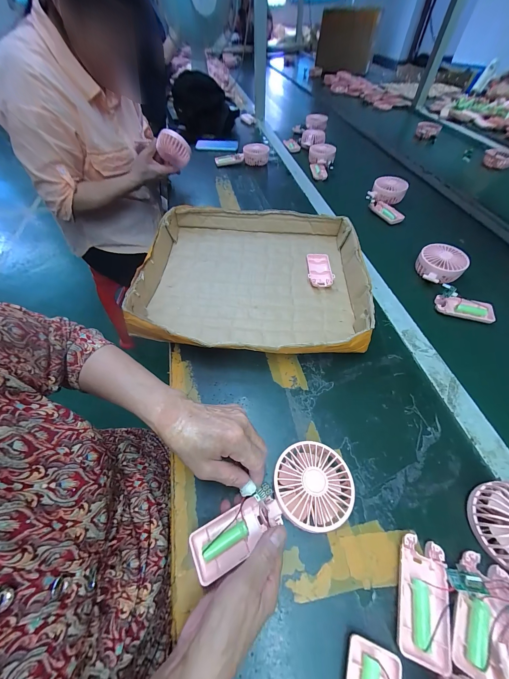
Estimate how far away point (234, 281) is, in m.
0.459
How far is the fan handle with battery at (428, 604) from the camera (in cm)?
25.2
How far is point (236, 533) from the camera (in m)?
0.254
